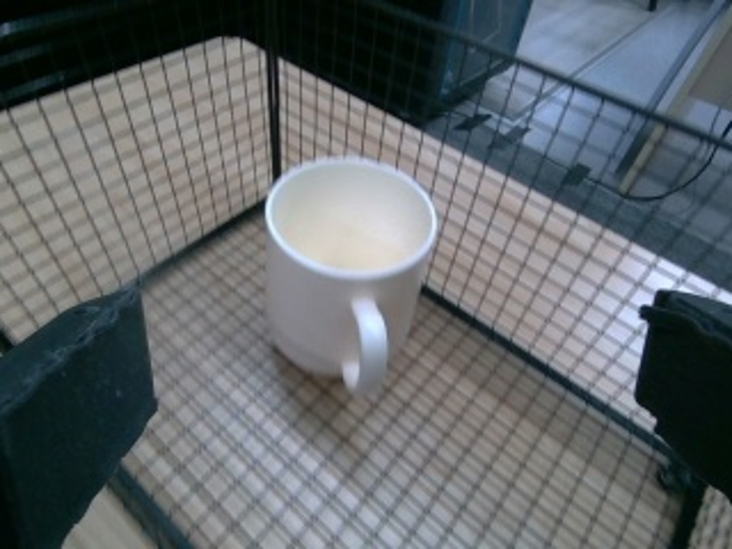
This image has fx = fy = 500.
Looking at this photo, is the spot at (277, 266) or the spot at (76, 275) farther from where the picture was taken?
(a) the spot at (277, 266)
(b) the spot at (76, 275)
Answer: (b)
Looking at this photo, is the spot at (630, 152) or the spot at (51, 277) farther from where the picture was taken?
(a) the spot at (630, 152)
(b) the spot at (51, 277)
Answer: (a)
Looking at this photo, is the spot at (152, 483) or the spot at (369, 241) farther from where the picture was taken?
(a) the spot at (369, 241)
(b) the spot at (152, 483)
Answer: (a)
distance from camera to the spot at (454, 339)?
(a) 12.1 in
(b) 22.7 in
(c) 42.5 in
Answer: (a)
